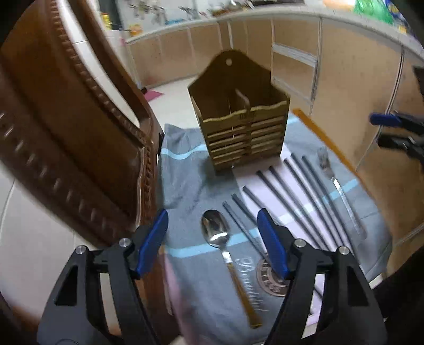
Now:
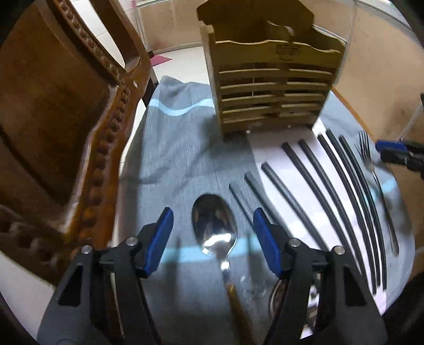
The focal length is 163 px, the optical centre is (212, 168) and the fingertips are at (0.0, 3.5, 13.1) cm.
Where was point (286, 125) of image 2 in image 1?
[258, 157]
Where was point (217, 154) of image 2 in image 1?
[213, 185]
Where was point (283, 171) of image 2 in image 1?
[258, 190]
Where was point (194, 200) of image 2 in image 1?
[201, 215]
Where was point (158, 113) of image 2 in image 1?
[169, 159]
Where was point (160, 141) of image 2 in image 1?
[173, 179]
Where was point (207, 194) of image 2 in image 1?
[209, 210]
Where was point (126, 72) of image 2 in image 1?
[145, 134]
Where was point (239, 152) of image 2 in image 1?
[227, 181]
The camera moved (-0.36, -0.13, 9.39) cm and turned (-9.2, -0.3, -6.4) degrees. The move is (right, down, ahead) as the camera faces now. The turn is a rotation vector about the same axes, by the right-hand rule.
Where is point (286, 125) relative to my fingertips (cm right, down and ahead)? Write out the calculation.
Same point in image 1: (258, 157)
Lens distortion: too large to triangulate
Estimated depth ≈ 18.0 cm
Right of the camera ≈ 9.0 cm
Down from the camera ≈ -5.3 cm
From the fingertips = (right, down, depth) - fingertips = (9.0, -5.3, 18.0) - (0.0, 3.5, 13.1) = (9.0, -8.8, 4.9) cm
If I closed now, would that point be between the fingertips? no
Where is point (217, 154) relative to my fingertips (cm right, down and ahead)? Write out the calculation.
Same point in image 1: (213, 185)
Lens distortion: small
Without the rotation = (213, 185) rotated by (9.2, 0.3, 6.4) degrees = (213, 159)
Disparity in y = 159 - 154 = 5 px, too small to triangulate
Estimated depth ≈ 18.1 cm
Right of the camera = (x - centre x) × depth / focal length = (217 - 212) × 18.1 / 163 = 0.6 cm
Down from the camera = (y - centre y) × depth / focal length = (154 - 168) × 18.1 / 163 = -1.6 cm
From the fingertips = (right, down, depth) - fingertips = (0.6, -1.6, 18.1) - (0.0, 3.5, 13.1) = (0.6, -5.1, 5.0) cm
If I closed now, would that point be between the fingertips? no
